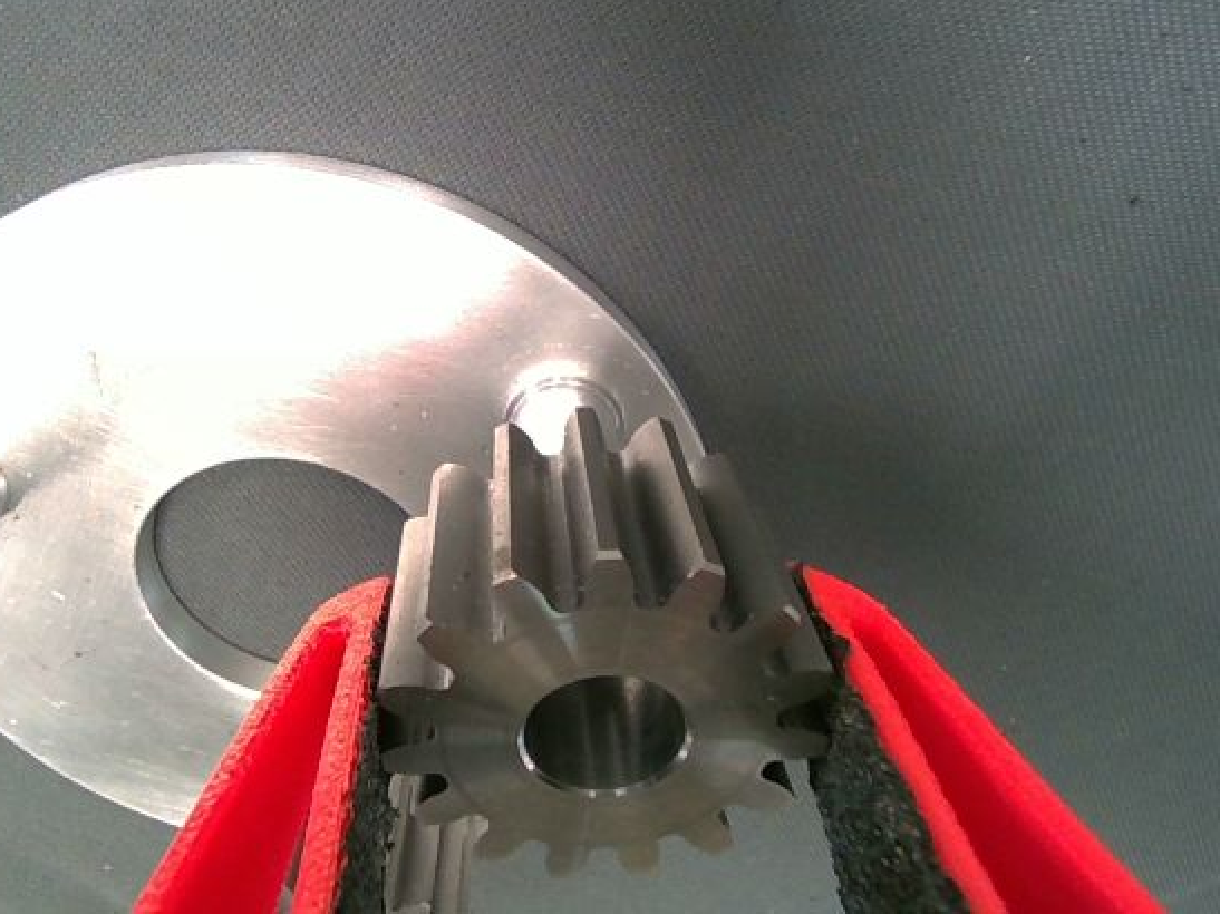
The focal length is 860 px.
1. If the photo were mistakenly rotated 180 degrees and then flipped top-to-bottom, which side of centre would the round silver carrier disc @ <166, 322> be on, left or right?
Right.
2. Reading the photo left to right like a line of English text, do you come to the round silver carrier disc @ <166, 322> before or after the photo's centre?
Before.
